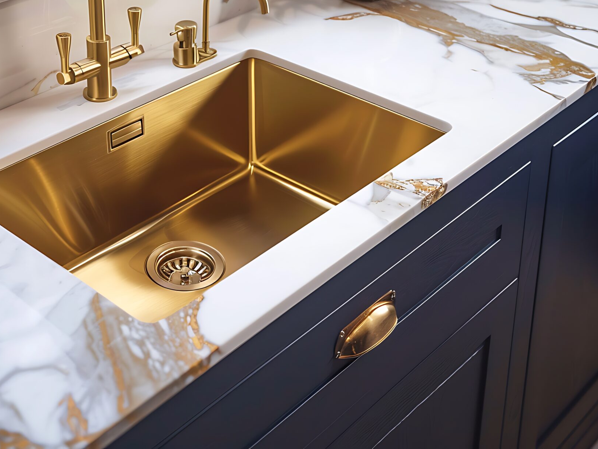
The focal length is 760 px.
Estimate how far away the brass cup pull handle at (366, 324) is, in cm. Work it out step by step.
Edge pixels: (334, 356), (395, 307)
Physical size ~ 9.6 cm
Size in the image = sqrt((395 - 334)**2 + (356 - 307)**2) = 78 px
Distance from the camera = focal length * physical size / size in the image = 760 * 9.6 / 78 = 93.5 cm
